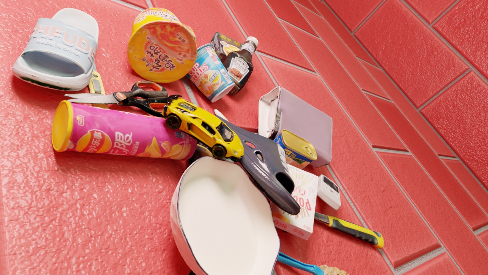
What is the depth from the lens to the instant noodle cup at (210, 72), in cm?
81.6
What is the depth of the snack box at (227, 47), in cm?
102.0
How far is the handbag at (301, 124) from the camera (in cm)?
89.1
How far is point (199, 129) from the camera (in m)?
0.555
